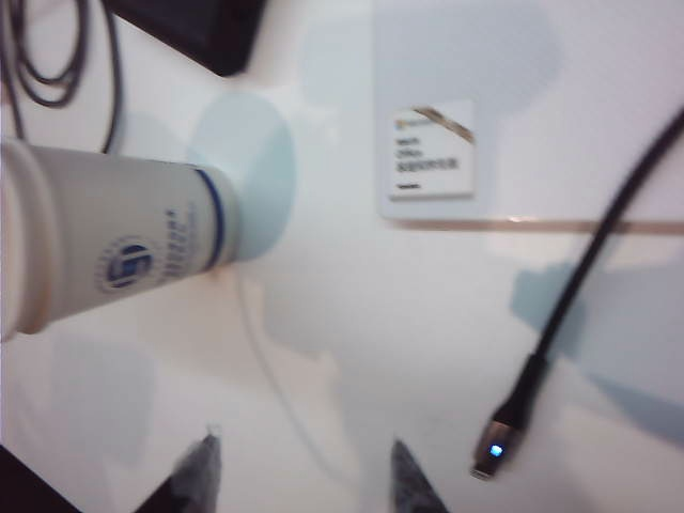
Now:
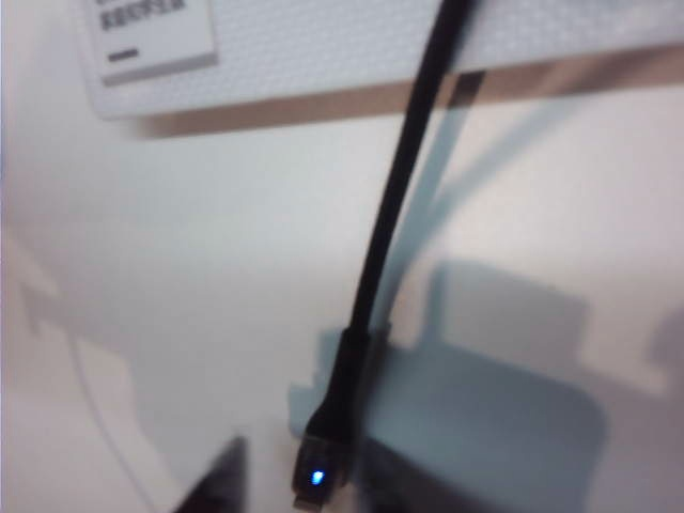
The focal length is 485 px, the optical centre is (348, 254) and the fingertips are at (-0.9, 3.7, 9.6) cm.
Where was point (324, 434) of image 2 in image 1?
[505, 421]
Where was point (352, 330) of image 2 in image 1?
[536, 356]
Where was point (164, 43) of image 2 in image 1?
[439, 184]
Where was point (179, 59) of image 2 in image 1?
[447, 193]
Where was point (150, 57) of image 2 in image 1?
[427, 190]
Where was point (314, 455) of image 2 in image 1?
[495, 435]
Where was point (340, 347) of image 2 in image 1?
[528, 364]
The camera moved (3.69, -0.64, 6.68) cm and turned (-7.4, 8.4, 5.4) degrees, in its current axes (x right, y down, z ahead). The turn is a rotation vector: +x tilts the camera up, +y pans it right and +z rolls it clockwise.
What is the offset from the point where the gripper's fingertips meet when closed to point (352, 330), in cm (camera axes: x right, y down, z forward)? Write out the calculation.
Match in image 1: (536, 356)
Lens distortion: small
Without the rotation = (536, 356) rotated by (7.4, -8.4, -5.4) degrees = (461, 275)
Disparity in x = 461 − 352 = 109 px
Pixels from centre = 461 − 348 = 113 px
Depth = (focal length × move right − pixels from centre × move ahead) ÷ disparity = (485 × 3.69 − 113 × 6.68) ÷ 109 = (1789.65 − 754.84) ÷ 109 = 1034.81 ÷ 109 = 9.5 cm
Right of the camera = (x − centre x) × depth ÷ focal length = (352 − 348) × 9.5 ÷ 485 = 0.1 cm
Down from the camera = (y − centre y) × depth ÷ focal length = (330 − 254) × 9.5 ÷ 485 = 1.5 cm
From the fingertips = (right, down, depth) − fingertips = (0.1, 1.5, 9.5) − (-0.9, 3.7, 9.6) = (1.0, -2.2, -0.1) cm
If I closed now, would that point be between the fingertips? no
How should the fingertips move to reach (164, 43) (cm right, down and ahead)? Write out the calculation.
Match in image 1: (439, 184)
Lens distortion: small
Without the rotation = (439, 184) rotated by (7.4, -8.4, -5.4) degrees = (358, 115)
Disparity in x = 358 − 164 = 194 px
Pixels from centre = 358 − 348 = 10 px
Depth = (focal length × move right − pixels from centre × move ahead) ÷ disparity = (485 × 3.69 − 10 × 6.68) ÷ 194 = (1789.65 − 66.8) ÷ 194 = 1722.85 ÷ 194 = 8.9 cm
Right of the camera = (x − centre x) × depth ÷ focal length = (164 − 348) × 8.9 ÷ 485 = -3.4 cm
Down from the camera = (y − centre y) × depth ÷ focal length = (43 − 254) × 8.9 ÷ 485 = -3.9 cm
From the fingertips = (right, down, depth) − fingertips = (-3.4, -3.9, 8.9) − (-0.9, 3.7, 9.6) = (-2.5, -7.6, -0.7) cm
If I closed now, would that point be between the fingertips? no
